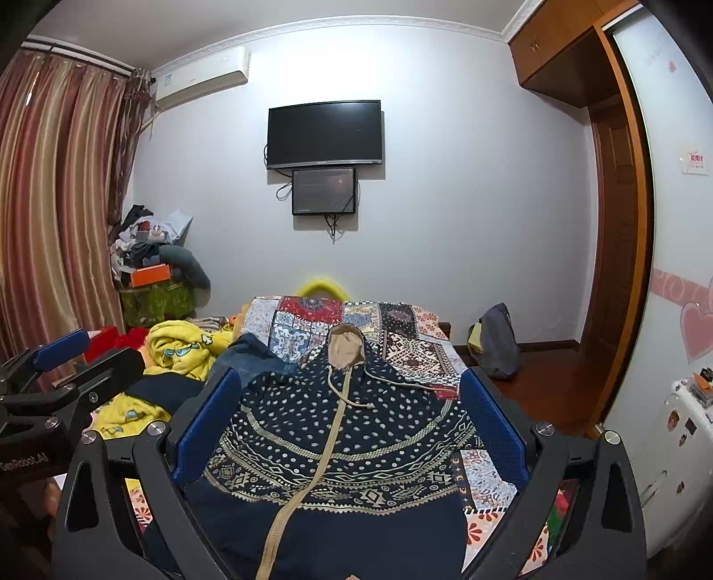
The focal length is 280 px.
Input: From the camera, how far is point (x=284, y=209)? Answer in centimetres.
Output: About 168.0 centimetres.
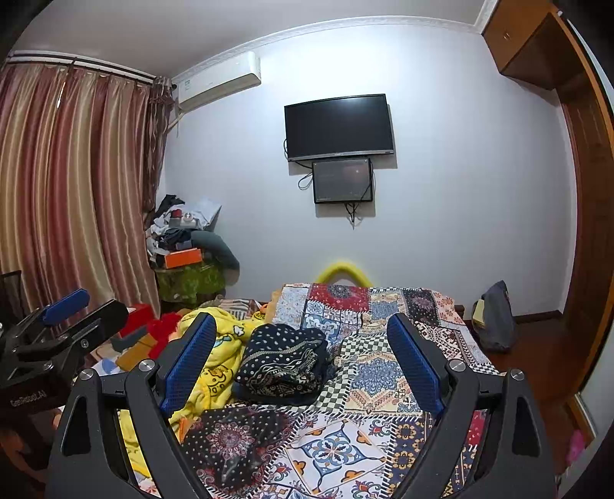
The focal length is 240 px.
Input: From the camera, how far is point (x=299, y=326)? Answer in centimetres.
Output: About 77.5 centimetres.
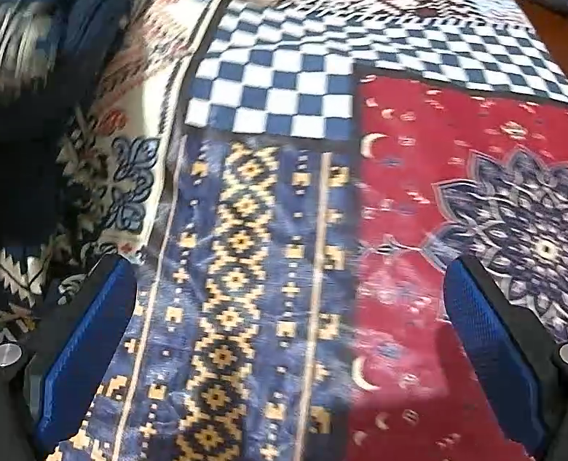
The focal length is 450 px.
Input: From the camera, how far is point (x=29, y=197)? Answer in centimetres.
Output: About 17.6 centimetres.
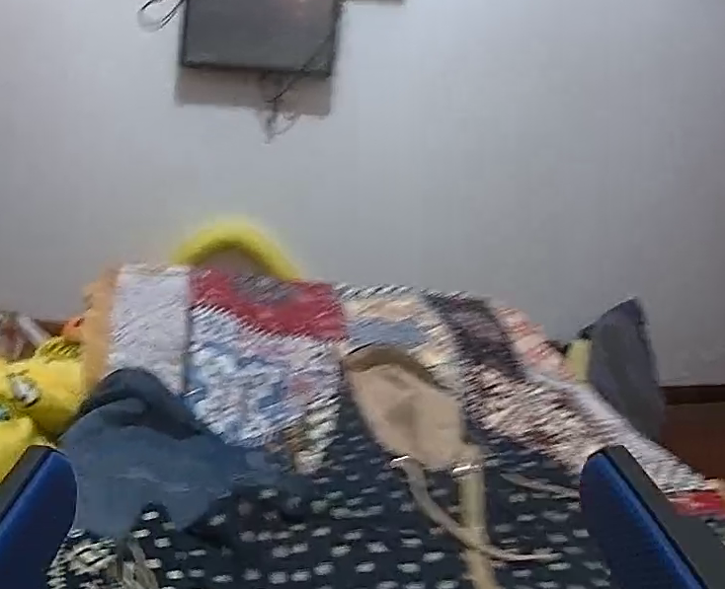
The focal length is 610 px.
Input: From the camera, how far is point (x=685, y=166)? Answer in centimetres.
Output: About 174.7 centimetres.
